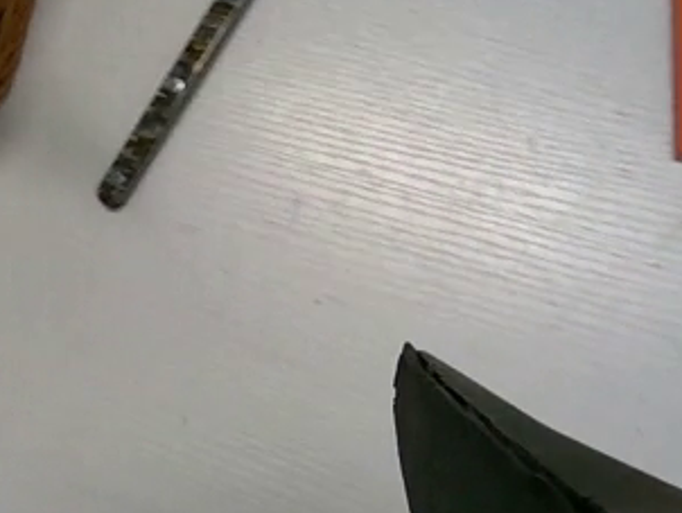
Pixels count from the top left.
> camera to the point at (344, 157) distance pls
about 14.1 inches
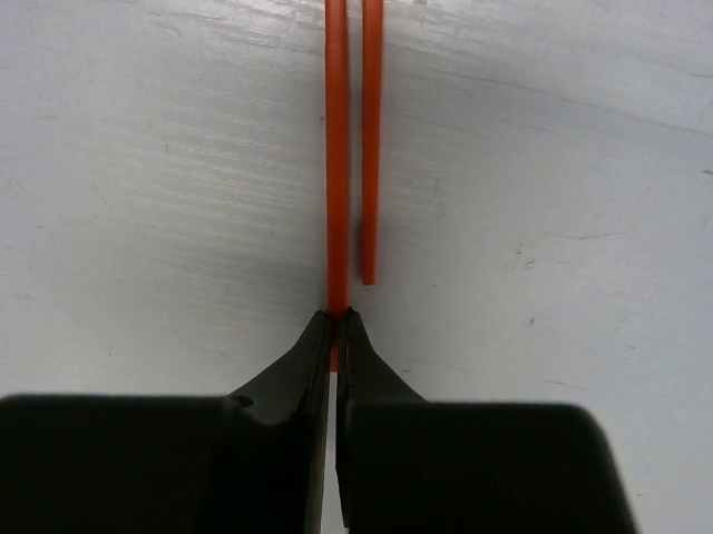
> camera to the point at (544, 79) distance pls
about 4.5 inches
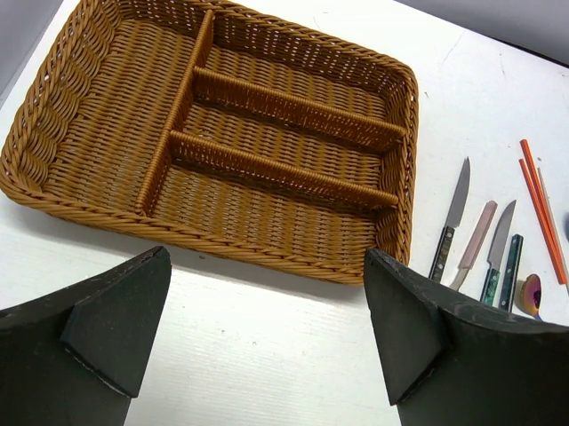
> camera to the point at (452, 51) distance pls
about 22.1 inches
